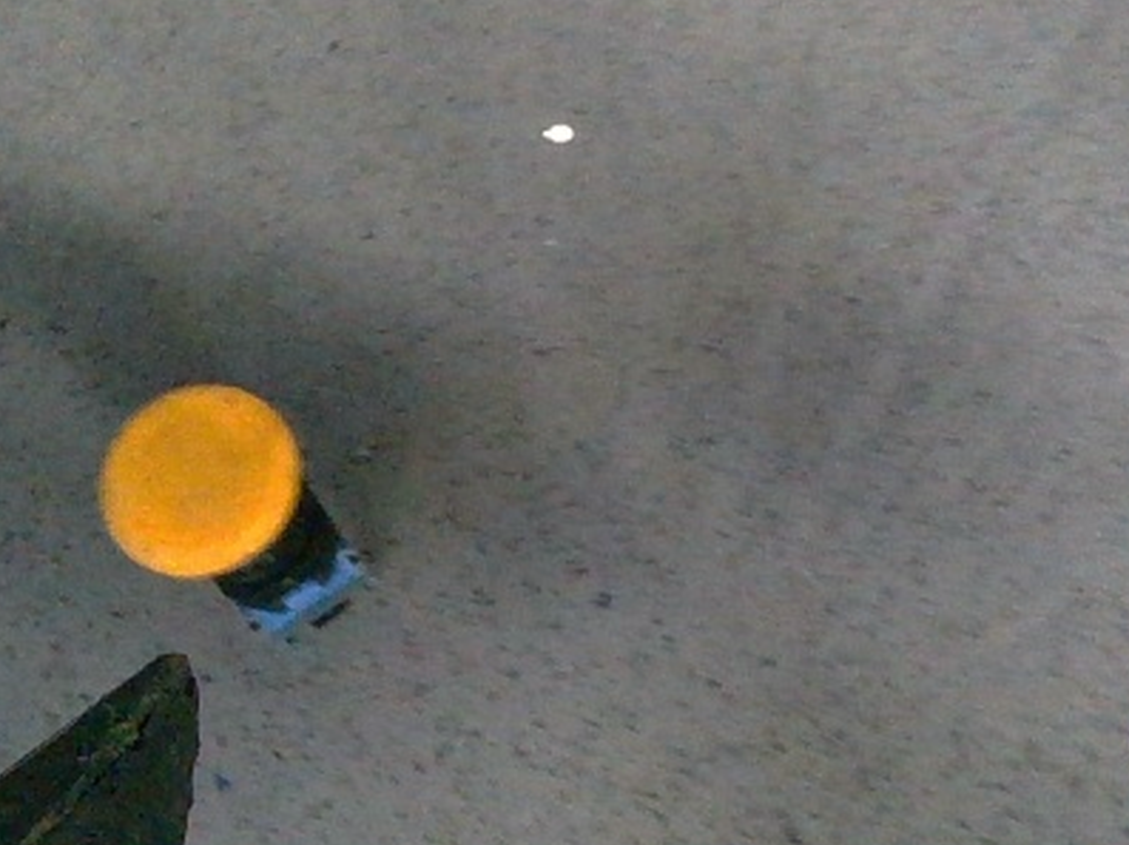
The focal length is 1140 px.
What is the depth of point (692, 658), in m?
0.268
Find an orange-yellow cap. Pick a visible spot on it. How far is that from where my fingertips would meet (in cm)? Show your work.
Where the fingertips would meet: at (664, 694), depth ~ 10.0 cm
Orange-yellow cap: at (206, 468), depth ~ 21.2 cm
Forward = object depth - fingertip depth = 21.2 - 10.0 = 11.2 cm
Right of the fingertips ~ -7.7 cm
Down from the fingertips ~ -1.7 cm
Straight-line distance = sqrt(forward**2 + right**2 + down**2) = sqrt(11.2**2 + (-7.7)**2 + (-1.7)**2) = 13.7 cm
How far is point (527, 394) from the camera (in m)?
0.294
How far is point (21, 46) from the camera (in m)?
0.338
